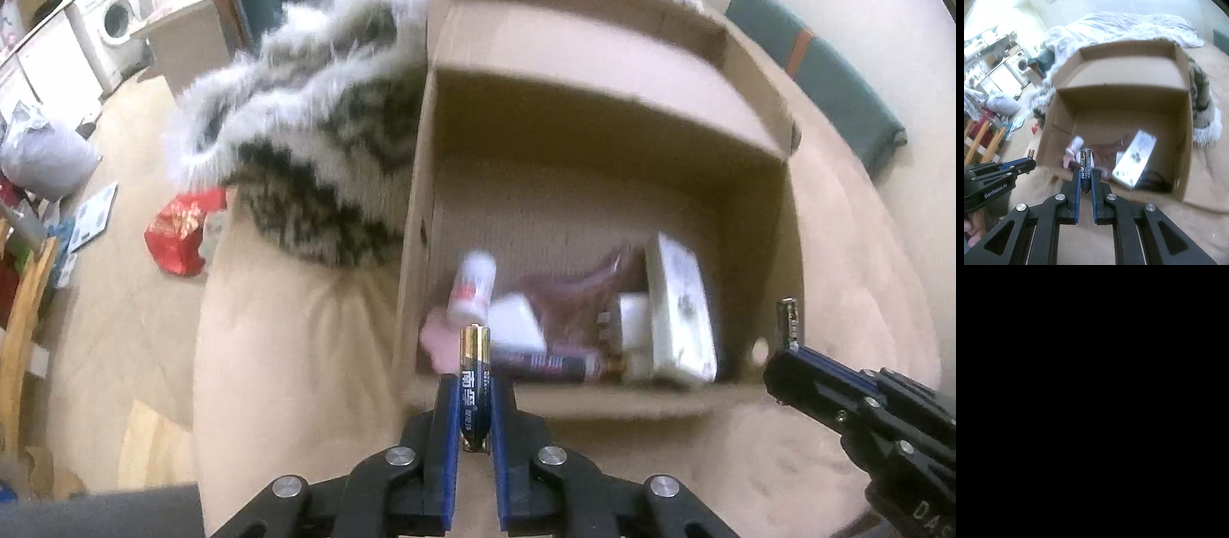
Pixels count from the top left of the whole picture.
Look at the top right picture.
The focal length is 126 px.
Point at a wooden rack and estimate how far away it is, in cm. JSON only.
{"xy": [978, 140], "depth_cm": 113.0}
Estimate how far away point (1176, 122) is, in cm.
23.1
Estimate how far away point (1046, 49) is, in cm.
50.3
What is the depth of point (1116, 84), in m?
0.21
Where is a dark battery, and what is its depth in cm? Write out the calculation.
Position in the image: (1086, 165)
Opposite edges: (1085, 193), (1085, 148)
Apparent span = 193 - 148 = 45 px
True span ≈ 4.2 cm
Depth = focal length × true span / apparent span = 126 × 4.2 / 45 = 11.8 cm
